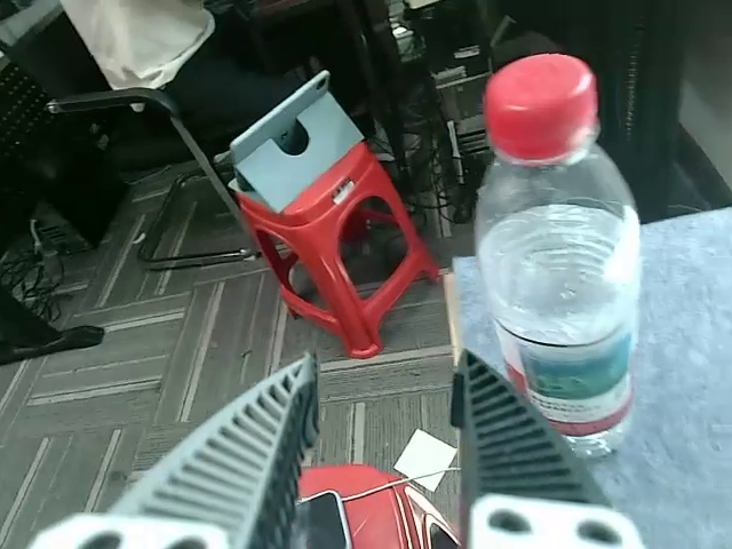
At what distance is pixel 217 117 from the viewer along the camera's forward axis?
1193 millimetres

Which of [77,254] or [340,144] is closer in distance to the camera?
[340,144]

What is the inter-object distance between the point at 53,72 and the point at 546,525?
4.736 ft

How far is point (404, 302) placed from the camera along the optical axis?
53.26 inches

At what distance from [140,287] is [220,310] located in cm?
36.9

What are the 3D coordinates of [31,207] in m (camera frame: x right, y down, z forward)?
(-1.166, -0.245, 1.810)

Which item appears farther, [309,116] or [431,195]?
[431,195]

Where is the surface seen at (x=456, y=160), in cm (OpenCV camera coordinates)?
(25.8, -32.8, 144.7)

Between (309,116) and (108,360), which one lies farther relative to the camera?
(108,360)

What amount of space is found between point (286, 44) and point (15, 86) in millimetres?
1017

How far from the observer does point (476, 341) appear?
0.35m

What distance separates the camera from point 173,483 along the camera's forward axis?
84 millimetres

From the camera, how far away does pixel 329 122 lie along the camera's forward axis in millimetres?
1102

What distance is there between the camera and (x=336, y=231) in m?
1.11

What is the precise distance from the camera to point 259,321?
1.47 metres

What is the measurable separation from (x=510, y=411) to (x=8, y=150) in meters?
2.05

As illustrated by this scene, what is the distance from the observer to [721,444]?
10.14 inches

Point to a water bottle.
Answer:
(561, 240)

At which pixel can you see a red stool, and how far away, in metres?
[333,229], 1.103 metres
